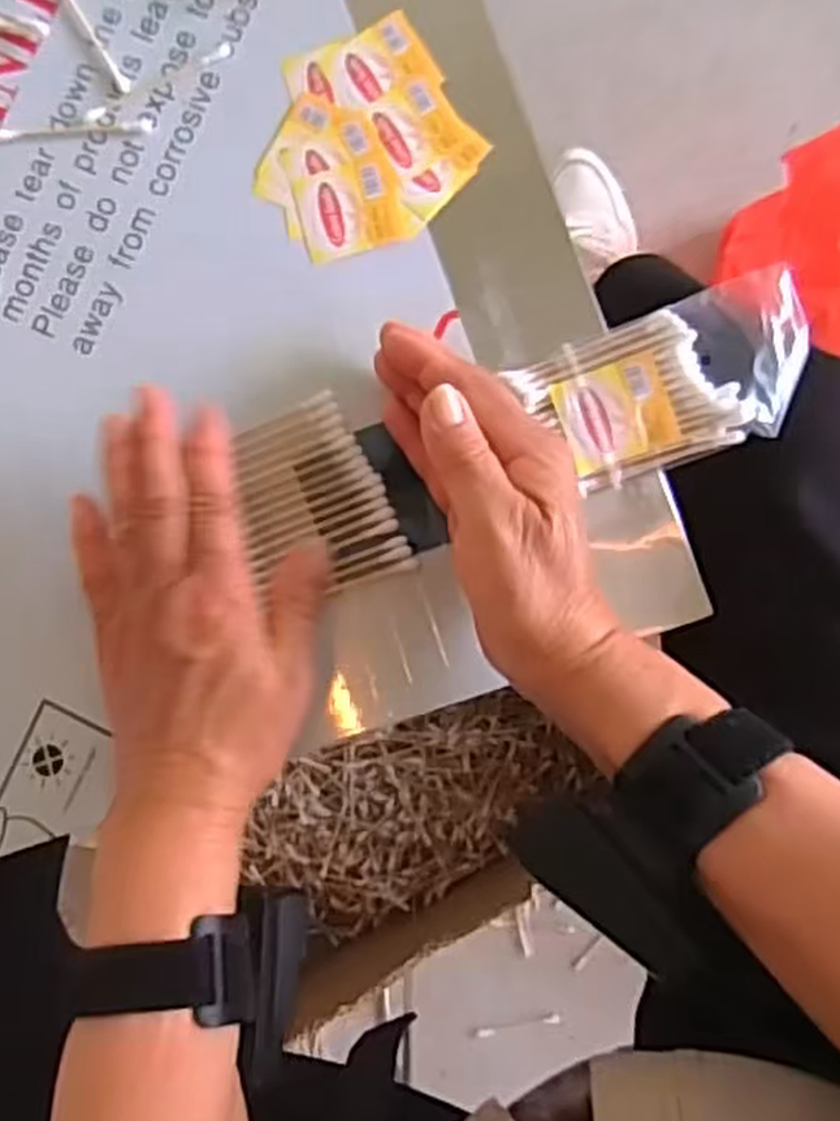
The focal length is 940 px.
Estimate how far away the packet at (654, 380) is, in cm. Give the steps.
Endpoints: (522, 406), (802, 304)
Real span ≈ 12.3 cm
Span in pixels = √((802 - 522)² + (406 - 304)²) = 298 px
Depth = focal length · real span / span in pixels = 940 · 12.3 / 298 = 38.8 cm
